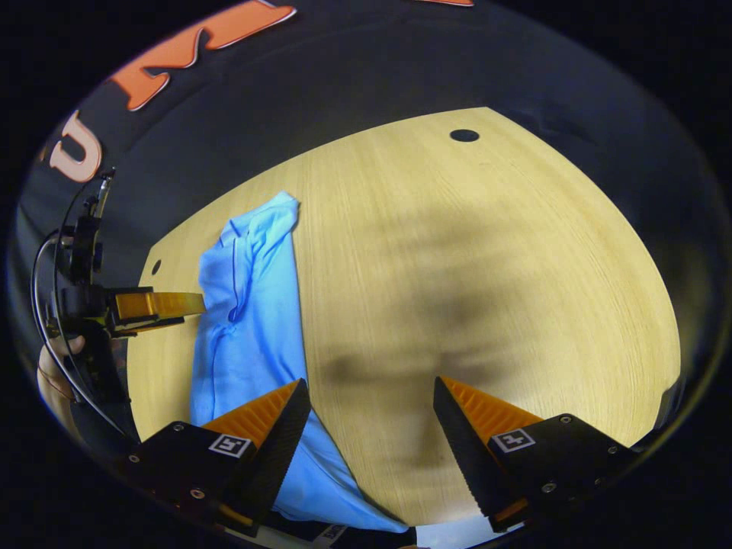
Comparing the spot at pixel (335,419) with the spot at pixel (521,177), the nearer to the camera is the spot at pixel (335,419).
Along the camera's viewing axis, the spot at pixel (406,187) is 33 cm out.
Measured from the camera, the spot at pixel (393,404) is 20 cm away.
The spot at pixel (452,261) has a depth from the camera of 25 cm.
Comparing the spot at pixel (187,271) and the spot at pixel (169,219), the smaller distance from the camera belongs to the spot at pixel (187,271).
